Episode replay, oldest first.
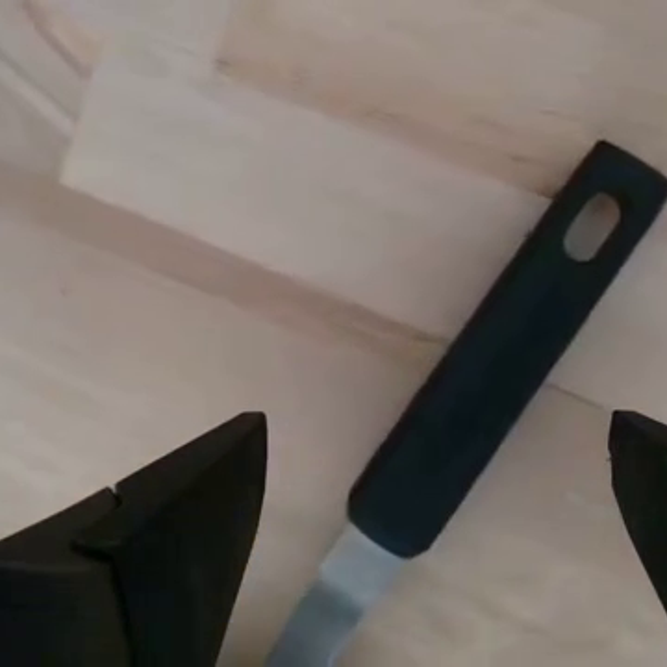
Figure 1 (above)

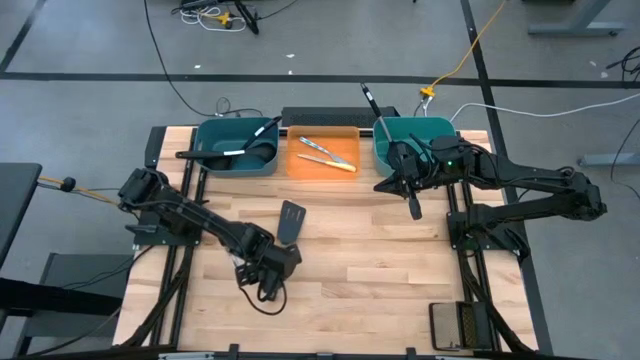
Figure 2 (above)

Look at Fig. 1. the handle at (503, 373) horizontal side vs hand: right
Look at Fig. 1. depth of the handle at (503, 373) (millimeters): 152
